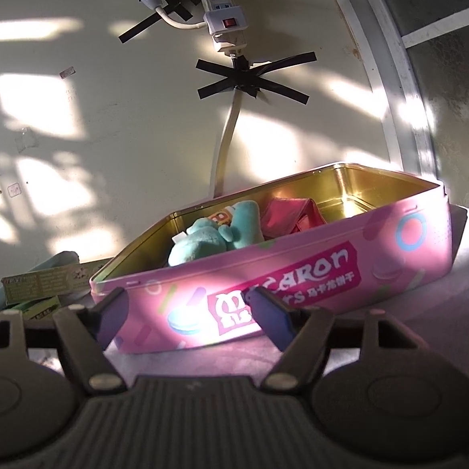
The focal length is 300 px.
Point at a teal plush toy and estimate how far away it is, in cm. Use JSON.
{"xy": [205, 240], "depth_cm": 29.6}
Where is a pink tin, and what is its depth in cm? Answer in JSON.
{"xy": [383, 242], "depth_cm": 17.5}
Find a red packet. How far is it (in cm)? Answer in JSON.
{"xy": [285, 216], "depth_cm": 35.8}
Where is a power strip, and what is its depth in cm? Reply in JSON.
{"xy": [225, 17], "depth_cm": 39.5}
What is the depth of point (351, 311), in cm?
19.1
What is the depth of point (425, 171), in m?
0.440
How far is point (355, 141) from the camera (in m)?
0.498
